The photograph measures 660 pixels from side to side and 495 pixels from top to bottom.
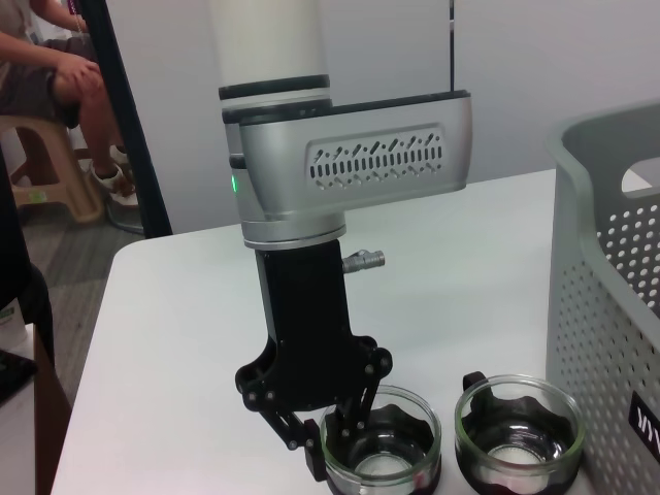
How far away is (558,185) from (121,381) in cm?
37.3

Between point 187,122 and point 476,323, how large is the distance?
0.425 m

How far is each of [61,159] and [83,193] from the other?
0.473 feet

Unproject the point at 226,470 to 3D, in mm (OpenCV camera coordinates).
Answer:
(-76, 152, 433)

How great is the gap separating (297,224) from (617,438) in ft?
0.671

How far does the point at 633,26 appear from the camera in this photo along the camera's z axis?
0.777m

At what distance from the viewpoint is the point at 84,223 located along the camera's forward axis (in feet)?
7.851

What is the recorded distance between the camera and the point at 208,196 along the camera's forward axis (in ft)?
2.619

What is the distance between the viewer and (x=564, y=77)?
800mm

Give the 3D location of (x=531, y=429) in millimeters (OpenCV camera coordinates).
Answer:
(128, 117, 413)

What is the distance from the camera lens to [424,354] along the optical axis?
505 millimetres

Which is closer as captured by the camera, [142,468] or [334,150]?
[334,150]

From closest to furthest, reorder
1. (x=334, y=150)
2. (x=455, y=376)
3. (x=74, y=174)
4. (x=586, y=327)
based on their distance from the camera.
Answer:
(x=334, y=150)
(x=586, y=327)
(x=455, y=376)
(x=74, y=174)

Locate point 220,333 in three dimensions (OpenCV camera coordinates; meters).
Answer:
(-0.103, 0.074, 0.557)

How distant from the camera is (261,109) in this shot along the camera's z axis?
0.284 metres

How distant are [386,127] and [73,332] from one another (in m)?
1.780

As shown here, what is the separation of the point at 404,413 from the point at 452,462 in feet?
0.159

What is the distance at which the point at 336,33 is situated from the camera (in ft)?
2.384

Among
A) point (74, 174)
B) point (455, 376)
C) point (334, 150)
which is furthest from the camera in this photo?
point (74, 174)

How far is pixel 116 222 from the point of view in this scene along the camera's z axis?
2.315m

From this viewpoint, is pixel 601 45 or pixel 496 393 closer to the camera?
pixel 496 393

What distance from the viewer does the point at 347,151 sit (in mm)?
284
